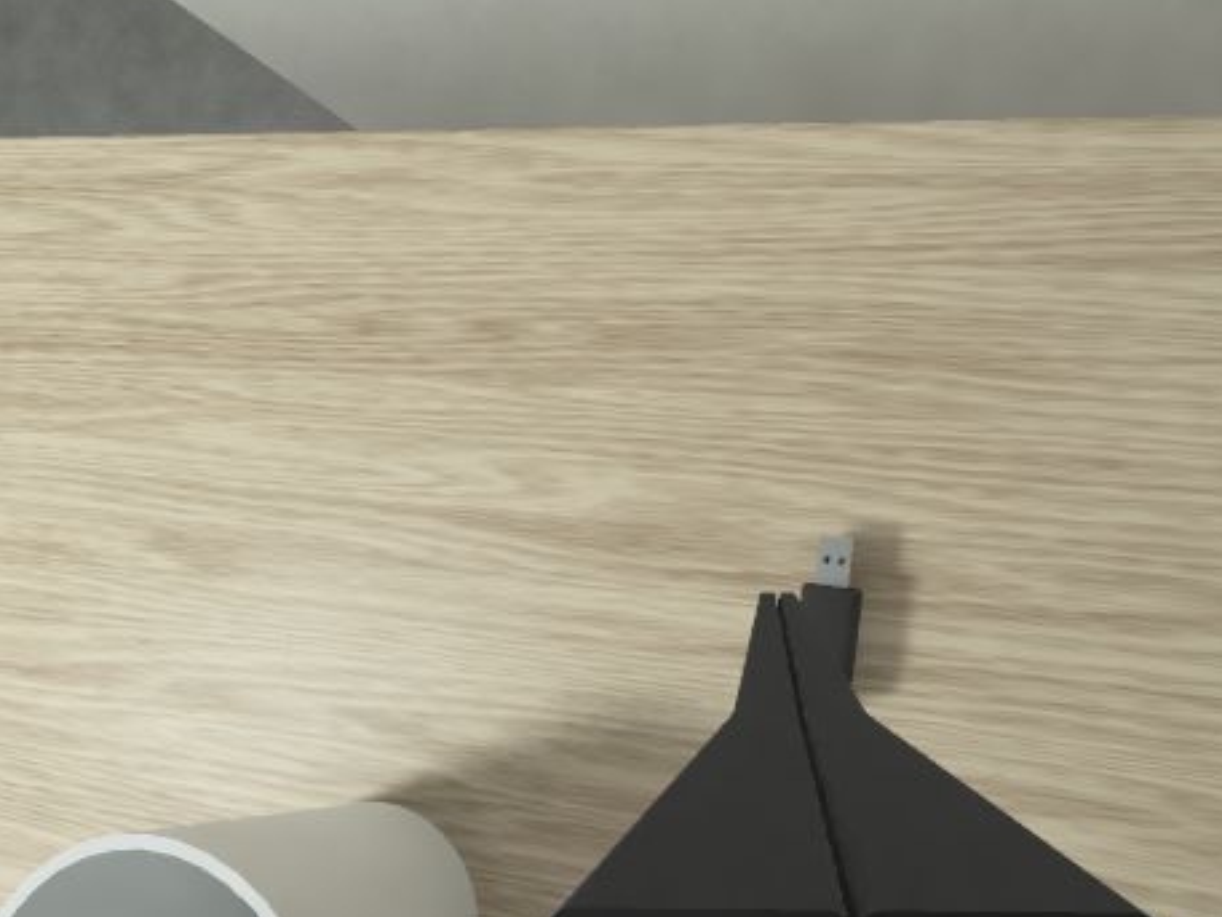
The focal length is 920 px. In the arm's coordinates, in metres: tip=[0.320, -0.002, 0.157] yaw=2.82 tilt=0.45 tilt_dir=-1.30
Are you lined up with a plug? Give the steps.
Plug: at (835, 602)
Spot straight below the gripper: (839, 610)
Offset right in the picture ≈ -0.001 m
Offset up in the picture ≈ 0.002 m
Picture right, in the arm's axes = (cos(yaw), sin(yaw)) = (cos(2.82), sin(2.82)) = (-0.949, 0.316)
Picture up, in the arm's axes = (-sin(yaw), cos(yaw)) = (-0.316, -0.949)
Move = offset right × picture right + offset up × picture up = -0.001 × (-0.949, 0.316) + 0.002 × (-0.316, -0.949) = (0.000, -0.002) m
New position = tip + move = (0.320, -0.002) + (0.000, -0.002) = (0.320, -0.004) m
Length of the move = √(0.000² + (-0.002)²) = 0.002 m
Lined up (within 0.02 m)? 0.002 < 0.02, so yes
